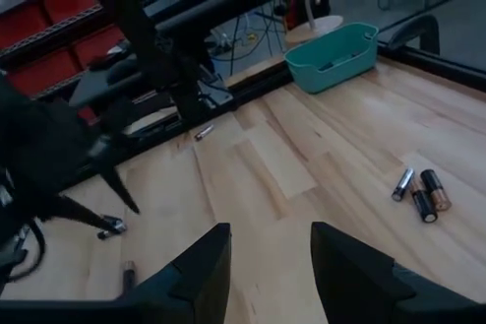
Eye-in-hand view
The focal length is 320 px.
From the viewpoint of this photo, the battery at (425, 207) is 301 mm away.
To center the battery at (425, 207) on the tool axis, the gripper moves 168 mm right and 75 mm down.
